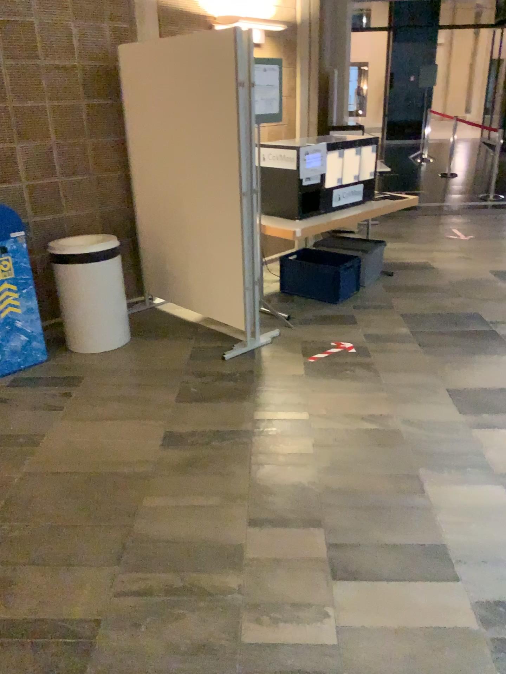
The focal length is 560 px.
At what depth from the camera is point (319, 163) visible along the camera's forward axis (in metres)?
4.19

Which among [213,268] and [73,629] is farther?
[213,268]

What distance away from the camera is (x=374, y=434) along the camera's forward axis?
2795mm

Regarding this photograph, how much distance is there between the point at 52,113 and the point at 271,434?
2.69m

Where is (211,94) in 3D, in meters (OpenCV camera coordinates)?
(-0.24, -1.40, 3.34)

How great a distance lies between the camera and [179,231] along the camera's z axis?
3975 mm

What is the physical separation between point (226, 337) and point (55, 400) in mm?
1276

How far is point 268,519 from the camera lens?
7.40ft

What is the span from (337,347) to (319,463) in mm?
1290

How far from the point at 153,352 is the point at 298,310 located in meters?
1.24

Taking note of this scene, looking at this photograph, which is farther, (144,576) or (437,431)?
(437,431)

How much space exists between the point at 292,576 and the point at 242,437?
0.93m

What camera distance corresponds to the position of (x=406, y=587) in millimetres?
1920

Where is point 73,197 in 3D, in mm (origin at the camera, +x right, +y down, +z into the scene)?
(-1311, -974, 4117)

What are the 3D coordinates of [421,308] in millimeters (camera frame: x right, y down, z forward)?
(1345, -171, 4430)

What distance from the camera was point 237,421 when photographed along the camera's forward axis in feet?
9.73

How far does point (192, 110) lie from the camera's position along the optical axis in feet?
11.5

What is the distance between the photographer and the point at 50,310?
4.08m

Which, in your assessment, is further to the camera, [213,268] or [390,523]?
[213,268]

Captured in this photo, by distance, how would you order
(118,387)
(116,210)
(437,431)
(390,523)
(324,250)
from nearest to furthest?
1. (390,523)
2. (437,431)
3. (118,387)
4. (116,210)
5. (324,250)

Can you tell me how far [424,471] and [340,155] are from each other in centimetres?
278

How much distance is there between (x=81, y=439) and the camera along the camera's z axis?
283 centimetres

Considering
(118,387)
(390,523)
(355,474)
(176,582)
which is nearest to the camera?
(176,582)
